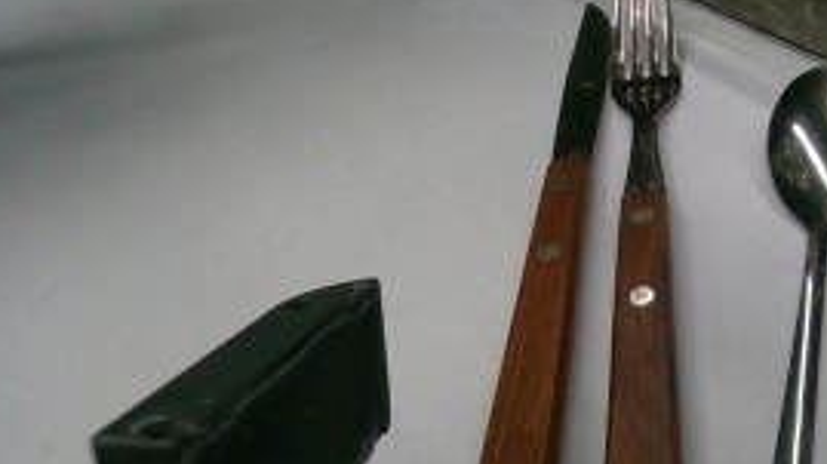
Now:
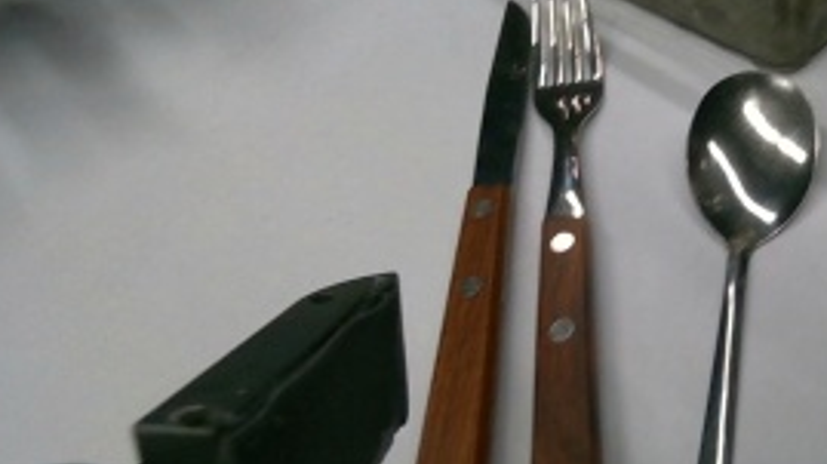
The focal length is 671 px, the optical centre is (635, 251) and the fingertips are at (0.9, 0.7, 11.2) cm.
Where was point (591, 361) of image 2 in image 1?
[670, 328]
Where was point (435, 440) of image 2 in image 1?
[511, 393]
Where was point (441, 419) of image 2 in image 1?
[517, 373]
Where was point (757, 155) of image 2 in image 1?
out of view
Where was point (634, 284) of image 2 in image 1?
[712, 261]
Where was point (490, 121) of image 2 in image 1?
[569, 106]
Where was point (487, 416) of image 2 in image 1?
[563, 373]
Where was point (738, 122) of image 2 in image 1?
[824, 107]
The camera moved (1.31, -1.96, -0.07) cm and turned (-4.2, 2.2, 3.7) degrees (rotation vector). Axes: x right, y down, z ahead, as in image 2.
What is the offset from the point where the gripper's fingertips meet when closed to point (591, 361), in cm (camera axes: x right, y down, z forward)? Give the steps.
Same point in image 1: (670, 328)
Lens distortion: small
With the camera's turn undone = (670, 328) rotated by (4.2, -2.2, -3.7) degrees = (647, 277)
Parallax in y = 277 - 361 = -84 px
Pixels from centre = 277 - 251 = 26 px
Depth = (focal length * move down - pixels from centre * move ahead) / parallax = (671 * (-1.96) - 26 * (-0.07)) / (-84) = (-1315.16 - (-1.82)) / (-84) = -1313.34 / (-84) = 15.6 cm
Right of the camera = (x - centre x) * depth / focal length = (591 - 635) * 15.6 / 671 = -1.0 cm
Down from the camera = (y - centre y) * depth / focal length = (361 - 251) * 15.6 / 671 = 2.6 cm
From the fingertips = (right, down, depth) - fingertips = (-1.0, 2.6, 15.6) - (0.9, 0.7, 11.2) = (-1.9, 1.9, 4.4) cm
Between the fingers? no
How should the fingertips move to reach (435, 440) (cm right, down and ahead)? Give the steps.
Same point in image 1: (511, 393)
Lens distortion: small
With the camera's turn undone = (511, 393) rotated by (4.2, -2.2, -3.7) degrees = (494, 352)
Parallax in y = 352 - 440 = -88 px
Pixels from centre = 352 - 251 = 101 px
Depth = (focal length * move down - pixels from centre * move ahead) / parallax = (671 * (-1.96) - 101 * (-0.07)) / (-88) = (-1315.16 - (-7.07)) / (-88) = -1308.09 / (-88) = 14.9 cm
Right of the camera = (x - centre x) * depth / focal length = (435 - 635) * 14.9 / 671 = -4.4 cm
Down from the camera = (y - centre y) * depth / focal length = (440 - 251) * 14.9 / 671 = 4.2 cm
From the fingertips = (right, down, depth) - fingertips = (-4.4, 4.2, 14.9) - (0.9, 0.7, 11.2) = (-5.3, 3.5, 3.7) cm
Between the fingers? no
